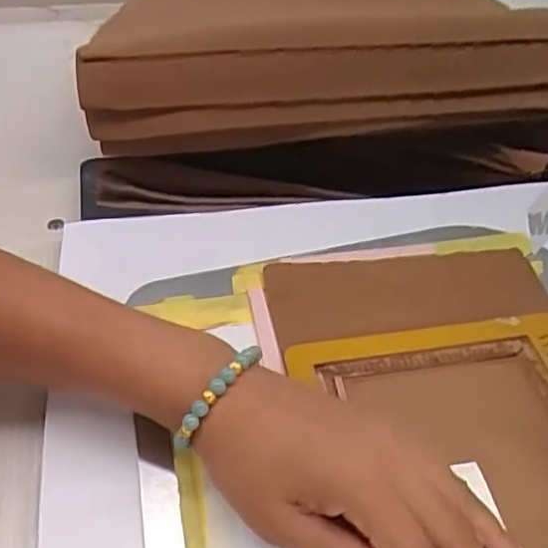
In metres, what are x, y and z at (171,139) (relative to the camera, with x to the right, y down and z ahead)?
(-0.076, -0.099, 0.475)

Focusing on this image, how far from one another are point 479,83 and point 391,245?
0.499ft

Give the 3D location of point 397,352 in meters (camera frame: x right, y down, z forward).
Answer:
(0.072, 0.046, 0.371)

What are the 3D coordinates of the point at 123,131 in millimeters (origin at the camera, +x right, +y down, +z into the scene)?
(-111, -105, 471)

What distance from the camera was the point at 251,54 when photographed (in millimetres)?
472

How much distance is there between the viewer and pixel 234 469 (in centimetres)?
26.8

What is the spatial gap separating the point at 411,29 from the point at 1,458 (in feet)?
1.474

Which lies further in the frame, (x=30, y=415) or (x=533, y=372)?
(x=533, y=372)

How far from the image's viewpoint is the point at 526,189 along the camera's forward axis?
49.7cm

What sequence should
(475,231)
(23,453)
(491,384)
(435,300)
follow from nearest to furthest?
1. (23,453)
2. (491,384)
3. (435,300)
4. (475,231)

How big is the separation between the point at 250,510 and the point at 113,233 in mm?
250

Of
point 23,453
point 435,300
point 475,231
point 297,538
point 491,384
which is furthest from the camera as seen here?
point 475,231

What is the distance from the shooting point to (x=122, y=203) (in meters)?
0.507

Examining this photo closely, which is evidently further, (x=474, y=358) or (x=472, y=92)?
(x=472, y=92)

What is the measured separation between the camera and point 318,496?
10.04 inches

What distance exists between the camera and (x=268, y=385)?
0.298 m

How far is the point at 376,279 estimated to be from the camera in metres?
0.411

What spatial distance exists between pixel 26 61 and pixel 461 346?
1.869ft

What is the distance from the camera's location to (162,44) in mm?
459

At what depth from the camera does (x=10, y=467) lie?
0.315 meters

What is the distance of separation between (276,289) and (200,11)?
9.21 inches

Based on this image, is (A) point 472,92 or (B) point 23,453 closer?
(B) point 23,453

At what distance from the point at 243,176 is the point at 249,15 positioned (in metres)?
0.119
